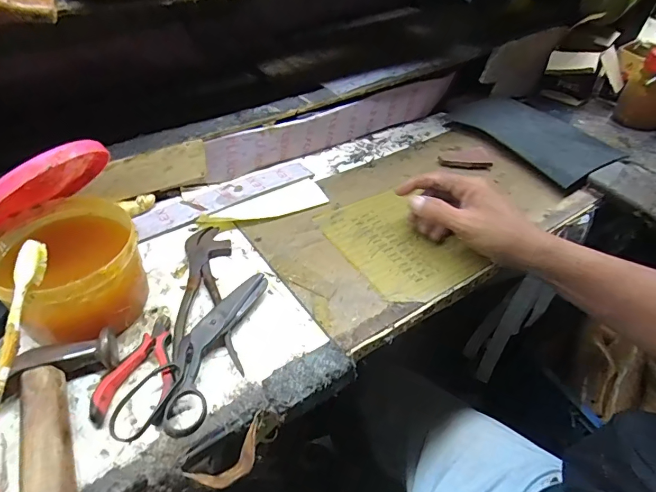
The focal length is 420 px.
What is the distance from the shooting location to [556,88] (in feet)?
2.710

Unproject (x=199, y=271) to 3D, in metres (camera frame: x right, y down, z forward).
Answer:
(-0.137, 0.027, 0.439)

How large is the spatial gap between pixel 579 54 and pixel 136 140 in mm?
766

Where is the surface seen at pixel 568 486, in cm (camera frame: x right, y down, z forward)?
(22.1, 22.1, 39.1)

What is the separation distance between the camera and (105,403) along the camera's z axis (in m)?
0.322

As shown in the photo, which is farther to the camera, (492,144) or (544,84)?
(544,84)

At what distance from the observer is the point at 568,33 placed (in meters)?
0.794

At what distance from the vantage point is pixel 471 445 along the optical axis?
552 mm

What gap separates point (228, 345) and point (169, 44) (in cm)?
57.5

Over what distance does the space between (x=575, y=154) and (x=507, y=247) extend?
318mm

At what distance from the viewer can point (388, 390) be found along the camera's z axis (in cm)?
64.9

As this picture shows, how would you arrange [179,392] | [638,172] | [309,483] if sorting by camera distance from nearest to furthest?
[179,392], [638,172], [309,483]

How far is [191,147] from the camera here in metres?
0.496

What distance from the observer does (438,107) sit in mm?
790

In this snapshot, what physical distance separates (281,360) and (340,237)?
17.5cm

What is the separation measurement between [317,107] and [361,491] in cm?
89.3

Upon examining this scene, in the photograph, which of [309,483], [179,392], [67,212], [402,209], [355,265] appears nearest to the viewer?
[179,392]

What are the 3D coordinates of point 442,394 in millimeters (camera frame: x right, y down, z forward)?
(178, 233, 662)

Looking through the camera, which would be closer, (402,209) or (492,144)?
(402,209)

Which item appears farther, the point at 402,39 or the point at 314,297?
the point at 402,39

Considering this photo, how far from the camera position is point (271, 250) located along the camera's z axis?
18.68 inches

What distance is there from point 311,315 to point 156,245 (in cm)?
20.4

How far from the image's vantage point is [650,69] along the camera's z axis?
0.700 meters
